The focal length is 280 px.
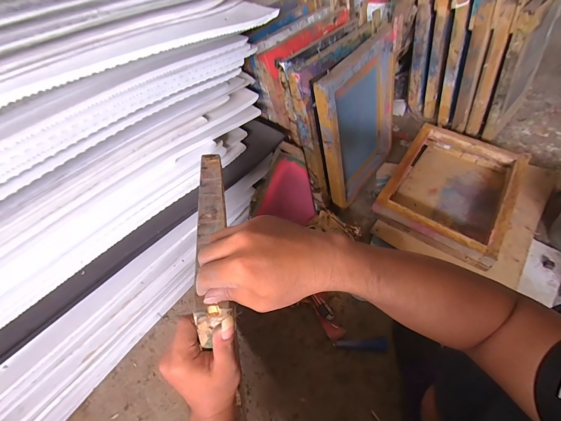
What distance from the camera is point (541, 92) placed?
1221 millimetres

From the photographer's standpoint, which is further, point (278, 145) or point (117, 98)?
point (278, 145)

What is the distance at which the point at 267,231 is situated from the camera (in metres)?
0.261

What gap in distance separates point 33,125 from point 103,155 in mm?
122

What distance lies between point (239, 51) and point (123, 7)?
24.8 cm

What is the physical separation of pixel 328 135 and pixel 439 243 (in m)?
0.458

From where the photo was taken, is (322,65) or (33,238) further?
(322,65)

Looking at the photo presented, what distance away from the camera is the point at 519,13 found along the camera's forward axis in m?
0.800

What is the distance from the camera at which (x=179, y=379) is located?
30.1cm

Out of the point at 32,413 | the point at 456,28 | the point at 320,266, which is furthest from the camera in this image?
the point at 456,28

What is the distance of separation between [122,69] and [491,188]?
3.545 feet

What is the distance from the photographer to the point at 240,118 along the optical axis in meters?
0.726

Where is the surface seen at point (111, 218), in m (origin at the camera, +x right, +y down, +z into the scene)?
(-0.354, 0.017, 0.589)

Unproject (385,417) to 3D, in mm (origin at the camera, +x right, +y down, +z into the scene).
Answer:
(241, 475, 643)

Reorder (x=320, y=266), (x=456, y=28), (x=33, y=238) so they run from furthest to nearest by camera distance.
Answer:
(x=456, y=28) → (x=33, y=238) → (x=320, y=266)

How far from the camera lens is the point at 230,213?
35.42 inches

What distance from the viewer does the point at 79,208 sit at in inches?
20.81

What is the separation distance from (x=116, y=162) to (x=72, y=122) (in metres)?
0.118

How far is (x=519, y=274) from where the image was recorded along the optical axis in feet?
2.520

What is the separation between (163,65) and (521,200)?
1077 mm

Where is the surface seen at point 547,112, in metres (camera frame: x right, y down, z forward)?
(1.067, -0.393, 1.122)

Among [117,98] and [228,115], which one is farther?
[228,115]

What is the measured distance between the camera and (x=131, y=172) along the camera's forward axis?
57.4 centimetres
